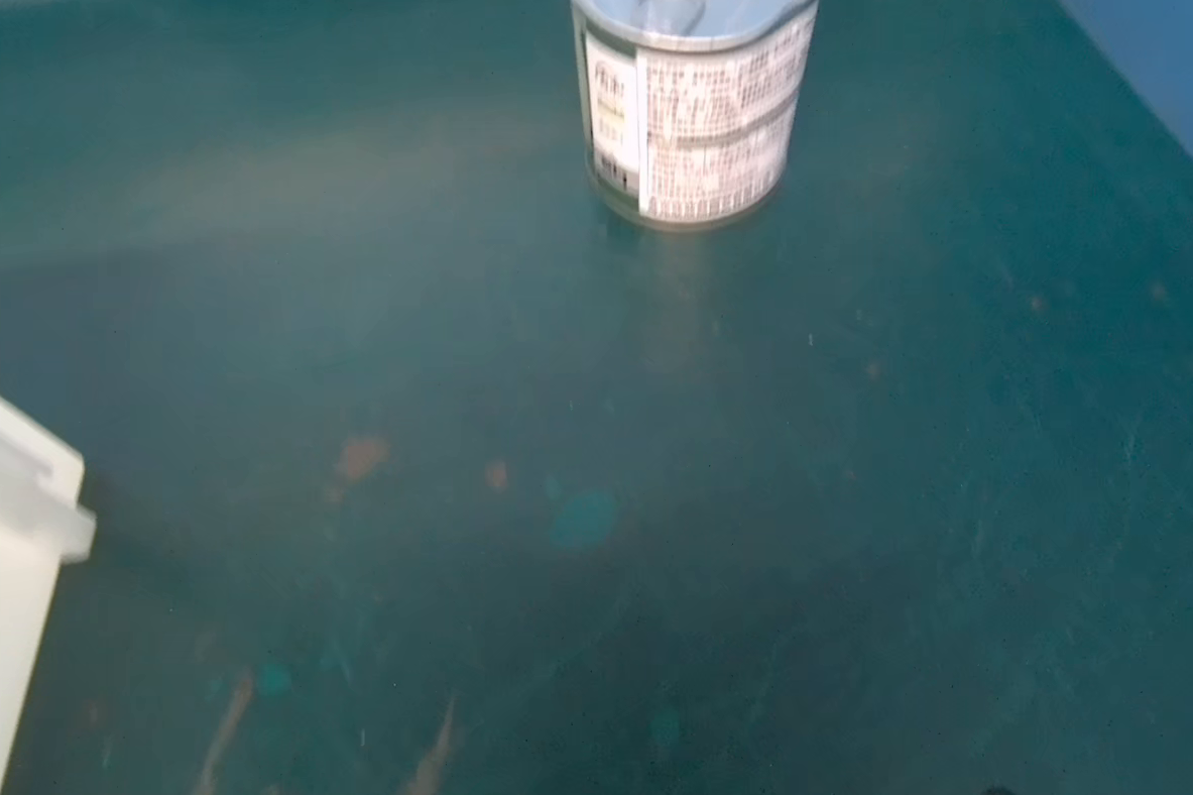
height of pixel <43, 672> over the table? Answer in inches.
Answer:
0.0
